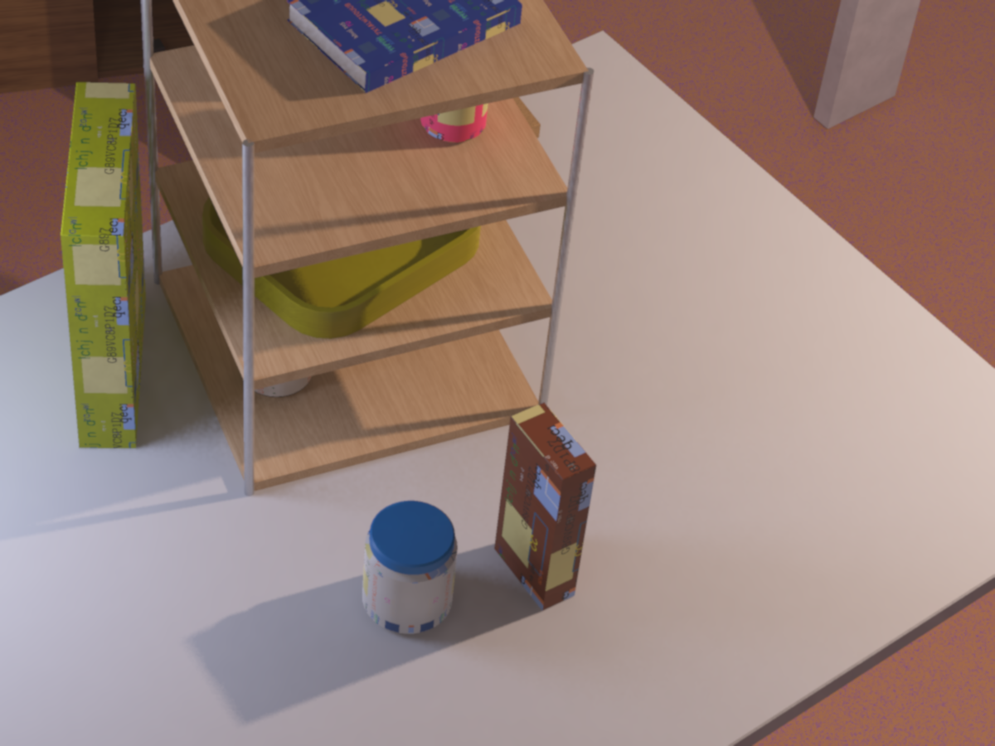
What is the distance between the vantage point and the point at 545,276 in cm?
254.0

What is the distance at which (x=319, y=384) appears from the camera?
2389mm

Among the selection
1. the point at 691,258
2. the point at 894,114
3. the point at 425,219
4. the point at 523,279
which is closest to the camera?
the point at 425,219

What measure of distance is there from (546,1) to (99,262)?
2.29 metres

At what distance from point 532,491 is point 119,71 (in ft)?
6.98

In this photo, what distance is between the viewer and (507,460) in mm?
2172

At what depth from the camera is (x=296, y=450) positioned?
2.33 metres

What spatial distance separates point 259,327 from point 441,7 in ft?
1.22

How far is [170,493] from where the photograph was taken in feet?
7.52

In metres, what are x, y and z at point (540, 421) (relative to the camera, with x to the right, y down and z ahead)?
(0.039, 0.045, 2.130)

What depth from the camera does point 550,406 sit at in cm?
241.1

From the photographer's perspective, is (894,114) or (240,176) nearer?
(240,176)

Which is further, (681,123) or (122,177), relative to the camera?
(681,123)

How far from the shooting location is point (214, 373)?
7.834 ft

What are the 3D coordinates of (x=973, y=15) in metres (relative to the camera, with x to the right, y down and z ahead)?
(0.899, -0.675, 4.368)

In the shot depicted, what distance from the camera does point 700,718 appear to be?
85.10 inches

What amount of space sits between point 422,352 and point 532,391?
125mm

